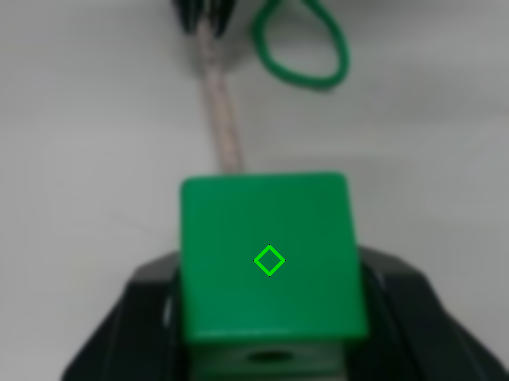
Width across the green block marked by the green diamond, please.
2.8cm.

